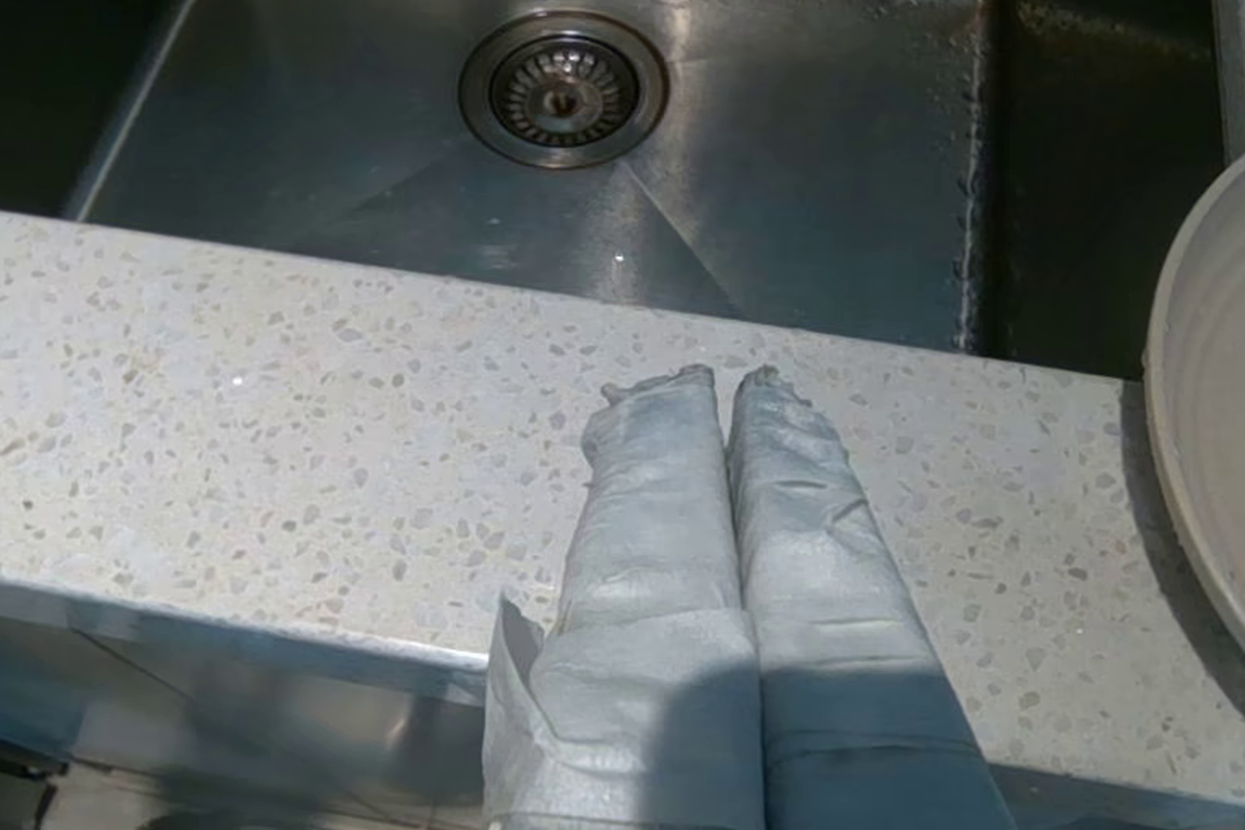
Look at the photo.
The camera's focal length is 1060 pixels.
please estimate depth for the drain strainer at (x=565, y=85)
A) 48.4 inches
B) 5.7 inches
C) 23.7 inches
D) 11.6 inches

C

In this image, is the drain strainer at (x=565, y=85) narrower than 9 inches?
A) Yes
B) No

A

